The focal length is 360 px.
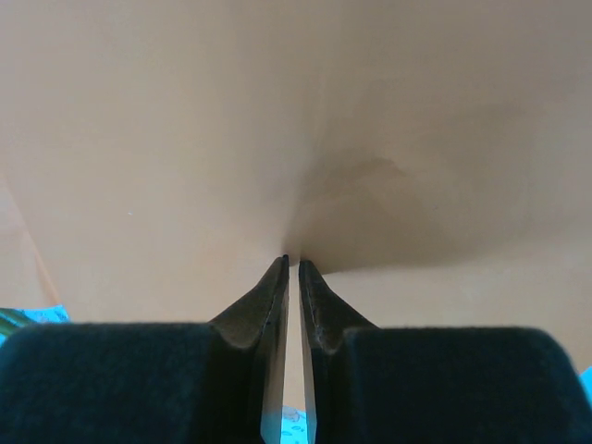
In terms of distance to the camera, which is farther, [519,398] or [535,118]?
[535,118]

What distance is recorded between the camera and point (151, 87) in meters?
0.126

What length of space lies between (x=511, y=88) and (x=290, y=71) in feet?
0.191

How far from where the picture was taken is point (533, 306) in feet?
0.401

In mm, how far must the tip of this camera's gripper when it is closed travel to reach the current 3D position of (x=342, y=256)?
22

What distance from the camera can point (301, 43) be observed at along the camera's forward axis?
10.1 cm

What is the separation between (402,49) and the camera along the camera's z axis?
0.093m

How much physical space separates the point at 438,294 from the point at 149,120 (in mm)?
125

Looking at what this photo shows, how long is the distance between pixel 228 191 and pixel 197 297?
0.076 meters

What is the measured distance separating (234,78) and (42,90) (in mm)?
90

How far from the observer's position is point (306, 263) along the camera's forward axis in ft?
0.450

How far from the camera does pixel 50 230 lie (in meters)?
0.206

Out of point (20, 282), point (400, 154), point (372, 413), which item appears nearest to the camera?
point (372, 413)

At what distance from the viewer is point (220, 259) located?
0.546 ft

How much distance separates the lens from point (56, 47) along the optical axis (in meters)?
0.131

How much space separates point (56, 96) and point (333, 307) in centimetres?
13.8

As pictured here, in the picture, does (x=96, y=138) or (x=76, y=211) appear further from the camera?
(x=76, y=211)

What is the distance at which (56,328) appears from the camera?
0.035m

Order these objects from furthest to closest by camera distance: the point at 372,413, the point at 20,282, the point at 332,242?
the point at 20,282, the point at 332,242, the point at 372,413

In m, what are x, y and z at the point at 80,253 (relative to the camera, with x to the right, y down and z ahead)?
(-0.126, 0.019, 0.209)

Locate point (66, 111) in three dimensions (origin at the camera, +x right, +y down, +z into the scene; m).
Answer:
(-0.095, -0.045, 0.148)

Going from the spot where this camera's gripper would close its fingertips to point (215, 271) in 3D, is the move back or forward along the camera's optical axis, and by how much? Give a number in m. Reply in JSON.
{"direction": "forward", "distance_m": 0.024}

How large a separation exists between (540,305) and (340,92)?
0.317ft

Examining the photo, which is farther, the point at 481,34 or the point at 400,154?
the point at 400,154

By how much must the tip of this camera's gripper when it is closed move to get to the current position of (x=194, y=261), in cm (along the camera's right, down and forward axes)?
(-4.8, 0.0, 2.5)

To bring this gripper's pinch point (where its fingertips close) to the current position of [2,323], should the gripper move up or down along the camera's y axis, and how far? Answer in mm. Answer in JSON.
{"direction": "down", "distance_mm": 74}

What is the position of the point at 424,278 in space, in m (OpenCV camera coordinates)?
(0.046, 0.021, 0.132)
